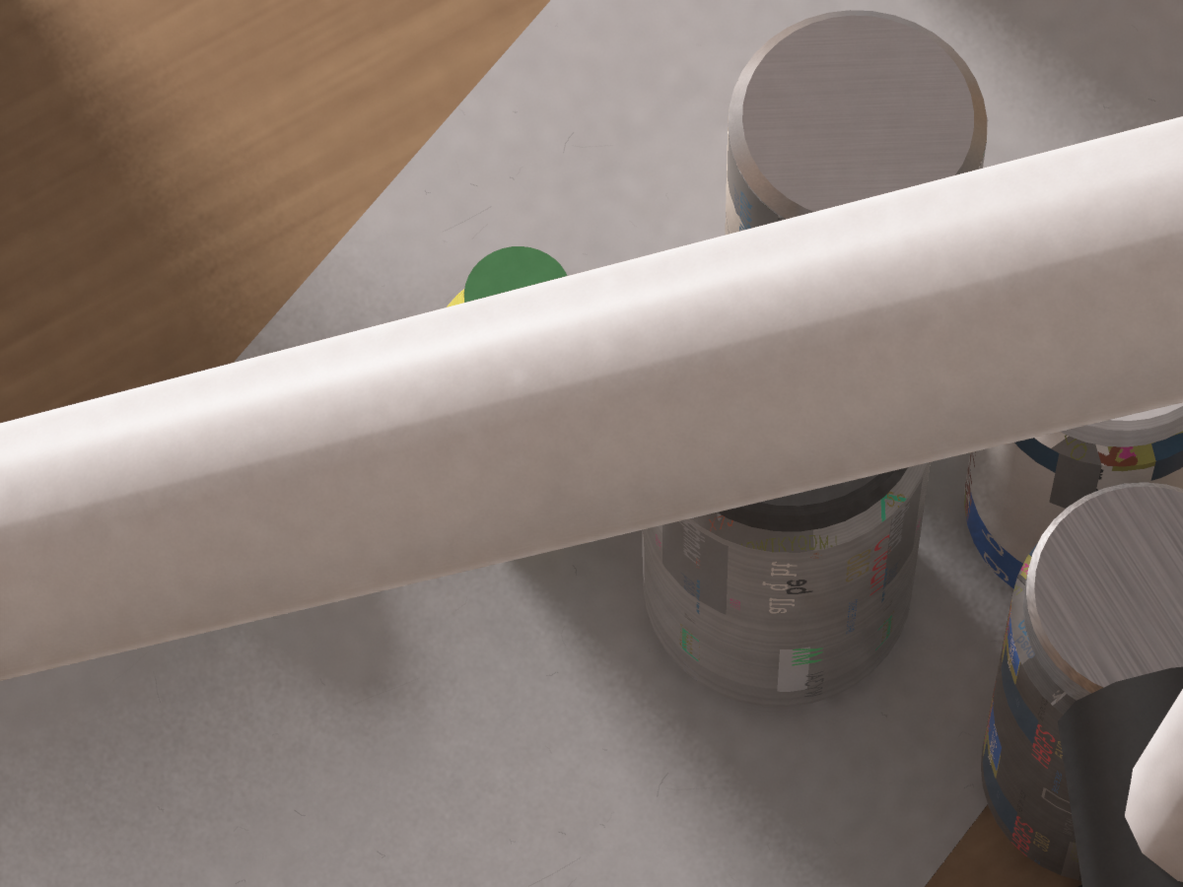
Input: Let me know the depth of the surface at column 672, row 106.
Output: about 1.34m
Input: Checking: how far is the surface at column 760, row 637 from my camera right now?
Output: about 1.20m
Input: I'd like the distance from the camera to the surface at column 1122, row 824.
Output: about 1.03m
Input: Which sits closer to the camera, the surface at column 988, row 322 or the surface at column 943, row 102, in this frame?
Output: the surface at column 988, row 322
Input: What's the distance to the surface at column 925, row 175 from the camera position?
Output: about 1.21m
